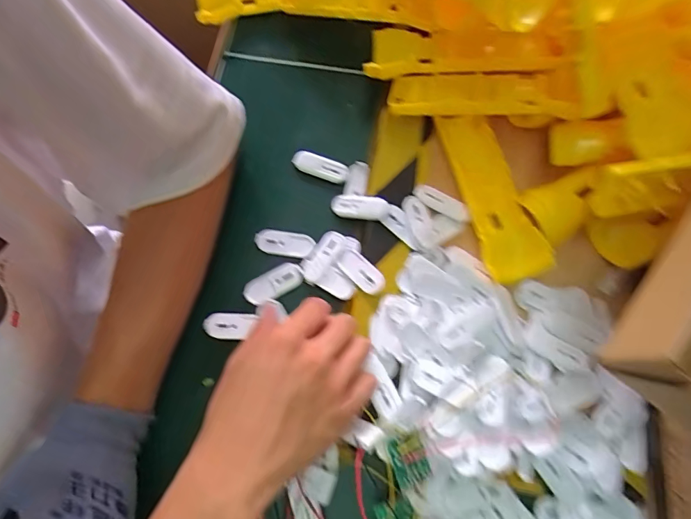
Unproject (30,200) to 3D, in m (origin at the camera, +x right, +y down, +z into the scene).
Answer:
(-0.181, -0.034, 0.247)

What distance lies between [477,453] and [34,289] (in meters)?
0.322

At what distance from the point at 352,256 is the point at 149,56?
0.197m

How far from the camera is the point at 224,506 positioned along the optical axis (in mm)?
233

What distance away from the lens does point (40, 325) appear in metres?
0.308

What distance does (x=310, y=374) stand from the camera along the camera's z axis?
0.889 ft

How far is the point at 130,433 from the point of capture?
0.997ft

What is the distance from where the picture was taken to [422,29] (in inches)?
14.14

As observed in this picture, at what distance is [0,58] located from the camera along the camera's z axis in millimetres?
187

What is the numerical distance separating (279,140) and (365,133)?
79mm

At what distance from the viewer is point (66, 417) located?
28.3 centimetres

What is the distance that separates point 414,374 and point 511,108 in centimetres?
22.1

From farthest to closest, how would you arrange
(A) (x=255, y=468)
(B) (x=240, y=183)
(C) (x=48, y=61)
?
(B) (x=240, y=183) → (A) (x=255, y=468) → (C) (x=48, y=61)

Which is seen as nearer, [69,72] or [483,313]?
[69,72]

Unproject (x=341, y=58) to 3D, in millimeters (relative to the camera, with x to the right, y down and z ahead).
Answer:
(-4, -186, 397)

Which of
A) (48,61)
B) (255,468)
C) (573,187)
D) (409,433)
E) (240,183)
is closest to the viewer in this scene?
(48,61)

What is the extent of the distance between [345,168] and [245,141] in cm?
9.4

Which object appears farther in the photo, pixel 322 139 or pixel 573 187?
pixel 322 139

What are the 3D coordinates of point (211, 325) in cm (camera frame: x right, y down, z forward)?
(-10.5, 5.2, 33.6)

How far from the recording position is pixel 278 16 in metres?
0.393

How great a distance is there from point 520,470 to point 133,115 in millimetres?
338

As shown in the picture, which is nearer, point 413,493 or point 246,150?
point 413,493

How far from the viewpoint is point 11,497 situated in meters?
0.242
